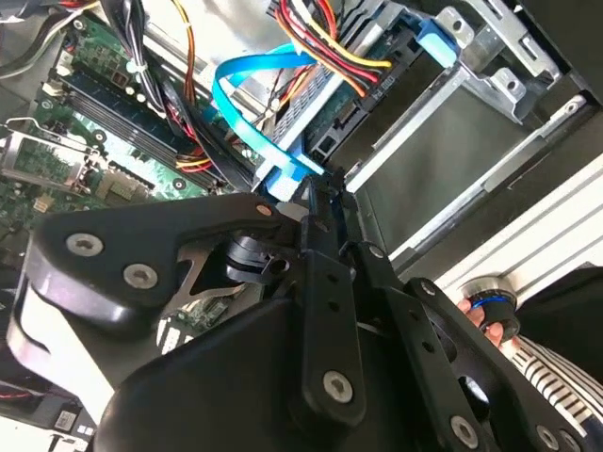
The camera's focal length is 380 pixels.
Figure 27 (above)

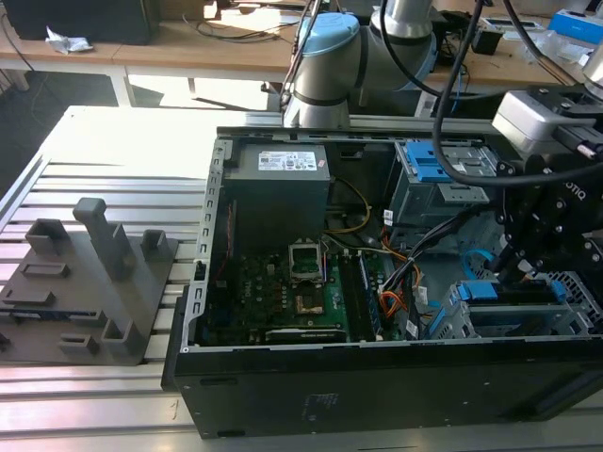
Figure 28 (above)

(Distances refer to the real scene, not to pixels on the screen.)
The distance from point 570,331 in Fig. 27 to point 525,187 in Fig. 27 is 74.2 centimetres.
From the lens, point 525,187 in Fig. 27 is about 16.4 centimetres away.
